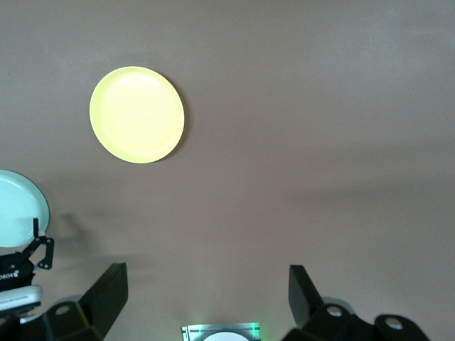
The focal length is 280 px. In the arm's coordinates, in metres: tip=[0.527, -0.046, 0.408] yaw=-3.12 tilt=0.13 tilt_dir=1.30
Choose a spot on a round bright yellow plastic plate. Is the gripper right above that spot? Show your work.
Round bright yellow plastic plate: at (136, 106)
Where the gripper would land: (229, 153)
Gap right in the image ≈ -0.179 m
Gap up in the image ≈ 0.095 m
Image right, in the arm's axes = (cos(yaw), sin(yaw)) = (cos(-3.12), sin(-3.12)) = (-1.000, -0.022)
Image up, in the arm's axes = (-sin(yaw), cos(yaw)) = (0.022, -1.000)
Move = gap right × image right + gap up × image up = -0.179 × (-1.000, -0.022) + 0.095 × (0.022, -1.000) = (0.181, -0.091) m
Target = tip + move = (0.527, -0.046) + (0.181, -0.091) = (0.708, -0.137) m
Distance to move = √(0.181² + (-0.091)²) = 0.203 m
Lined up (within 0.02 m)? 0.203 ≥ 0.02, so no
